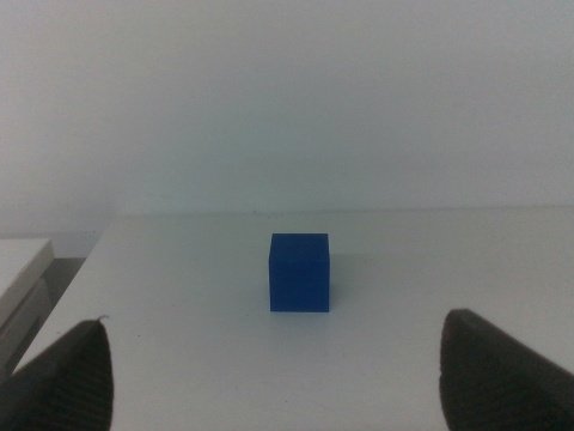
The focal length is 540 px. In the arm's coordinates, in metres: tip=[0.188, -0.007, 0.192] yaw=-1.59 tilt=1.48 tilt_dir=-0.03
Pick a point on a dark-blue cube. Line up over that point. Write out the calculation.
Dark-blue cube: at (299, 272)
Where the gripper would land: below the picture
Error right in the picture ≈ 0.032 m
Error up in the picture ≈ 0.279 m
Picture right, in the arm's axes = (cos(yaw), sin(yaw)) = (cos(-1.59), sin(-1.59)) = (-0.019, -1.000)
Picture up, in the arm's axes = (-sin(yaw), cos(yaw)) = (1.000, -0.019)
Move = error right × picture right + error up × picture up = 0.032 × (-0.019, -1.000) + 0.279 × (1.000, -0.019) = (0.278, -0.037) m
Goal = tip + move = (0.188, -0.007) + (0.278, -0.037) = (0.466, -0.044) m
Length of the move = √(0.278² + (-0.037)²) = 0.280 m
Lined up to begin with (within 0.02 m)? 0.280 ≥ 0.02, so no
